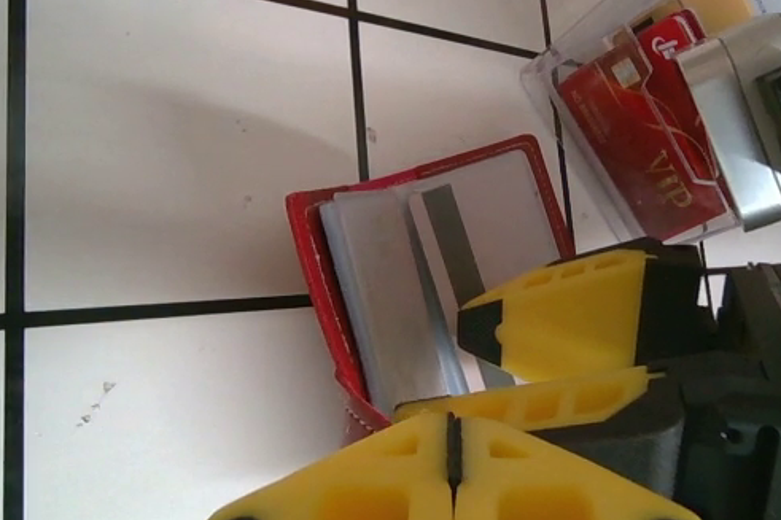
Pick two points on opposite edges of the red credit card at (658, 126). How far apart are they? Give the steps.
Physical size ≈ 9.0 cm
Edges: (619, 35), (700, 224)
Size in the image = √((700 − 619)² + (224 − 35)²) = 206 px
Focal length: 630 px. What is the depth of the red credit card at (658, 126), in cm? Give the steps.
Distance = focal length × physical size ÷ size in the image = 630 × 9.0 ÷ 206 = 27.5 cm
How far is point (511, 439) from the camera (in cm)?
8.1
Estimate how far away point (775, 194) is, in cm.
12.3
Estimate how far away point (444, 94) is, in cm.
24.3
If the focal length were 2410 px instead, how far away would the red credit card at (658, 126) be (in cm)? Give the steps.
Distance = focal length × physical size ÷ size in the image = 2410 × 9.0 ÷ 206 = 105.3 cm
